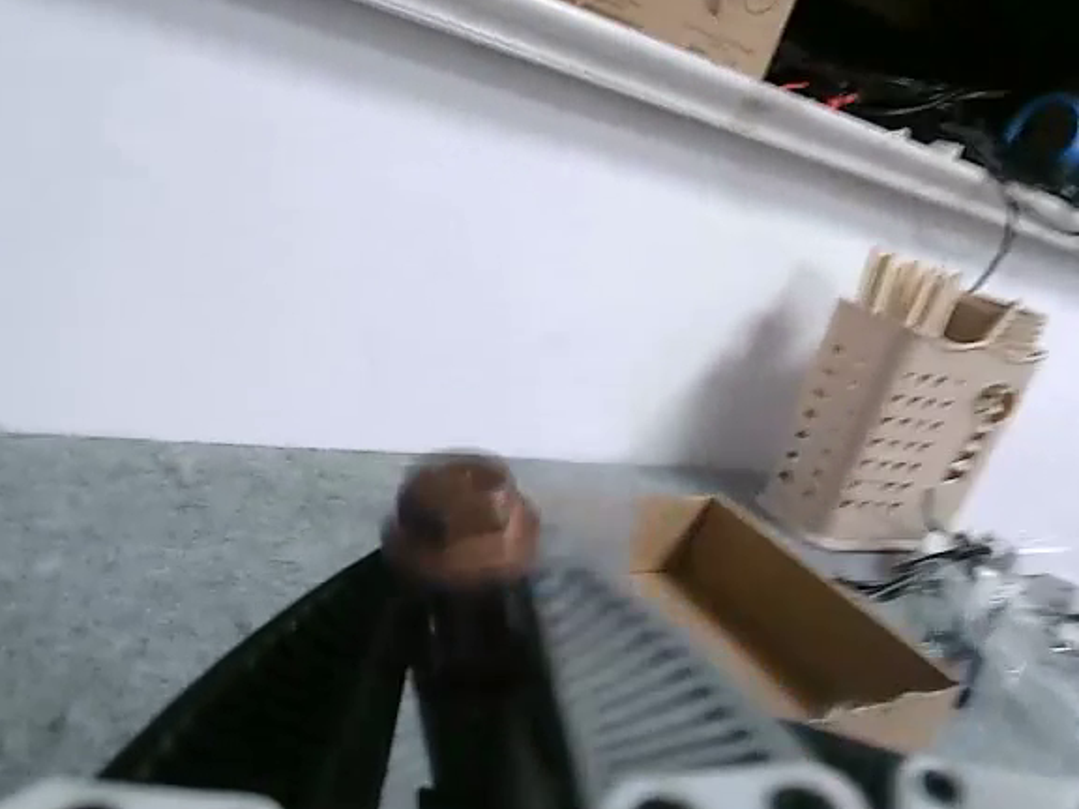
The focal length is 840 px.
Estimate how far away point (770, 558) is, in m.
0.416
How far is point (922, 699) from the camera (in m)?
0.331
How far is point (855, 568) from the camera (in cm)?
52.1
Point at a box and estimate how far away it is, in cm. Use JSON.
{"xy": [802, 647], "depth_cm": 40.0}
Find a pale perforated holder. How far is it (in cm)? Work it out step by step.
Location: (905, 409)
Edges: (808, 375), (987, 455)
Span in pixels = sqrt((987 - 808)^2 + (455 - 375)^2) = 196 px
Real span ≈ 12.6 cm
Depth = focal length * real span / span in pixels = 840 * 12.6 / 196 = 54.0 cm
